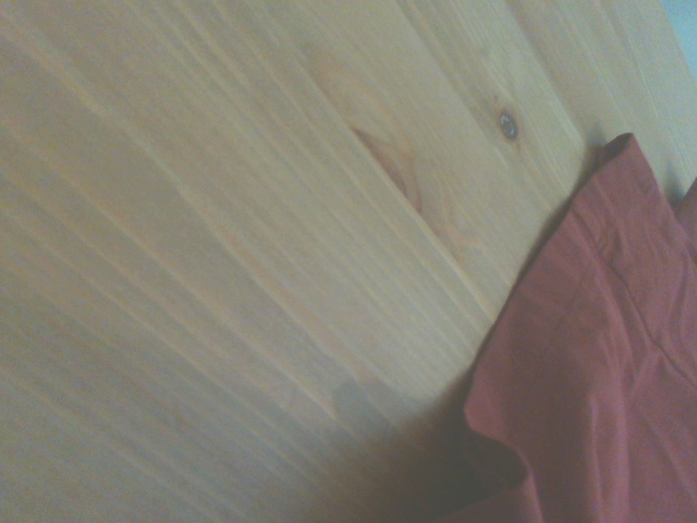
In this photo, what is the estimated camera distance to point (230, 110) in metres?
0.136

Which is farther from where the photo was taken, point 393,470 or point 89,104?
point 393,470

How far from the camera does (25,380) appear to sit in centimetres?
9.9

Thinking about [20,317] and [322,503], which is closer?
[20,317]

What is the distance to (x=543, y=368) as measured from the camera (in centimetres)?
19.3

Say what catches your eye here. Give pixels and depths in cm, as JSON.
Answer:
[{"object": "shorts", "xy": [594, 369], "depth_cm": 19.9}]

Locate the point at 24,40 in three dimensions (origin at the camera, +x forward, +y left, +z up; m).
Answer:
(0.107, 0.052, 0.037)

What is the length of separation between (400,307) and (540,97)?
12.1cm

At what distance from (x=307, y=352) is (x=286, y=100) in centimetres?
5.7

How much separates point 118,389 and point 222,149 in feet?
0.169

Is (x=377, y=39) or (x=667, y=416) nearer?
(x=377, y=39)

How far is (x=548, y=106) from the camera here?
0.811ft

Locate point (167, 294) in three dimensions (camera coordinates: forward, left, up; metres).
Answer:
(0.118, 0.032, -0.005)

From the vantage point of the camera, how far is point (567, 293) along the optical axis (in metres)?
0.216

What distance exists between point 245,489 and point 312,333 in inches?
1.37

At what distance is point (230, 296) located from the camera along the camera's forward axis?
0.421 feet

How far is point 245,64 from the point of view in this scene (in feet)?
0.463

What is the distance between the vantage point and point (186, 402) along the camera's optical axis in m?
0.118
